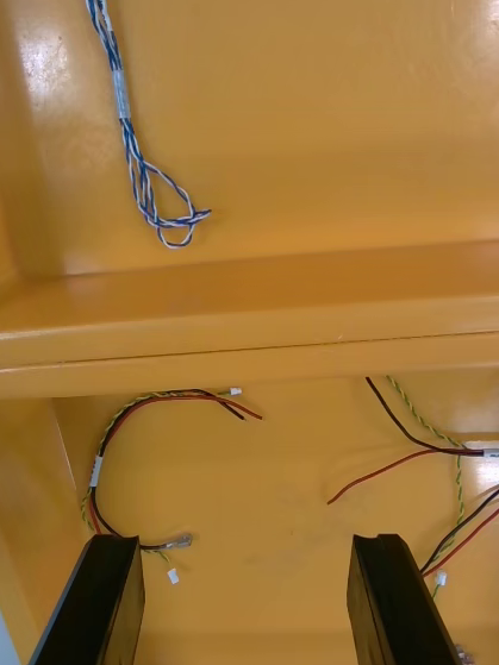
the point at (45, 431)/the point at (442, 337) closer to camera: point at (442, 337)
d(the point at (442, 337), the point at (436, 470)) (mm): 130
the point at (14, 22) depth (from camera) (mm): 196
farther target (the point at (436, 470), the point at (457, 208)): point at (436, 470)
depth of the point at (462, 60) (mm): 195
